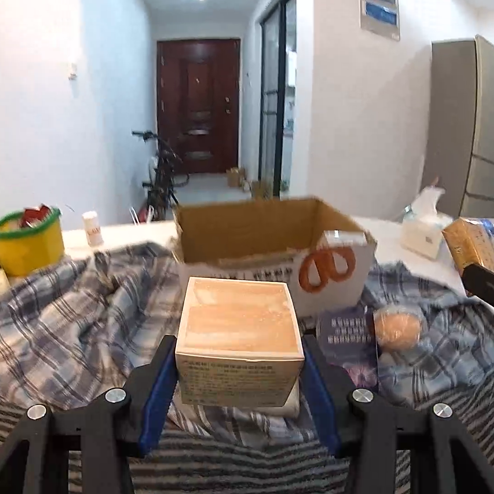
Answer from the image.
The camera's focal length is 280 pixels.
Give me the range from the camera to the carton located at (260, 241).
39.8 cm.
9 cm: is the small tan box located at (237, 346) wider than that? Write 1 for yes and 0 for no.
0
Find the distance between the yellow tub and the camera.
35.9 cm.
